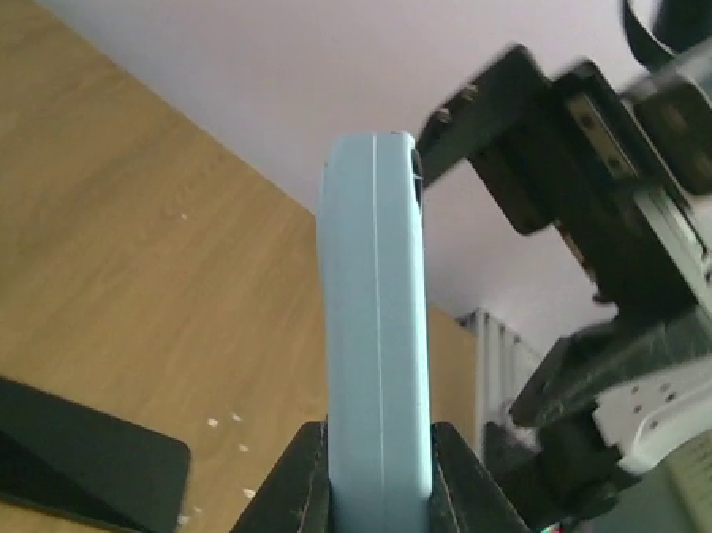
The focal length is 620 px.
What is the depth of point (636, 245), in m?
0.236
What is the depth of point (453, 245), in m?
0.844
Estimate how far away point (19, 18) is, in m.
0.656
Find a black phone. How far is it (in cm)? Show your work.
Location: (27, 448)
Endpoints: (50, 512), (81, 406)
Span in pixels = sqrt((81 - 50)^2 + (512 - 406)^2) = 110 px
Real span ≈ 6.8 cm
Distance from the camera = focal length * real span / span in pixels = 620 * 6.8 / 110 = 38.3 cm
